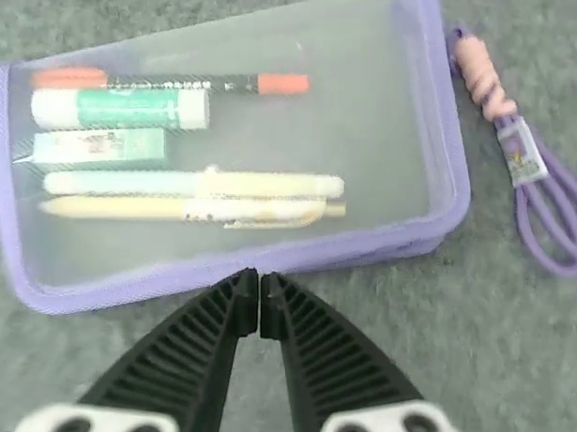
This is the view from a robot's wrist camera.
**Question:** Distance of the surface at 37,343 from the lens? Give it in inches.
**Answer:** 8.0 in

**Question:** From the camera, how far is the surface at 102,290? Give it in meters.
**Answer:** 0.191 m

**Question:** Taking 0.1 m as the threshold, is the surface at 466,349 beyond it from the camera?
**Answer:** yes

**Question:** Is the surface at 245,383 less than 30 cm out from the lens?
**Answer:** yes

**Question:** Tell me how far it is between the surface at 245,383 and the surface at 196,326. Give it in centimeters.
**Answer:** 10.7 cm

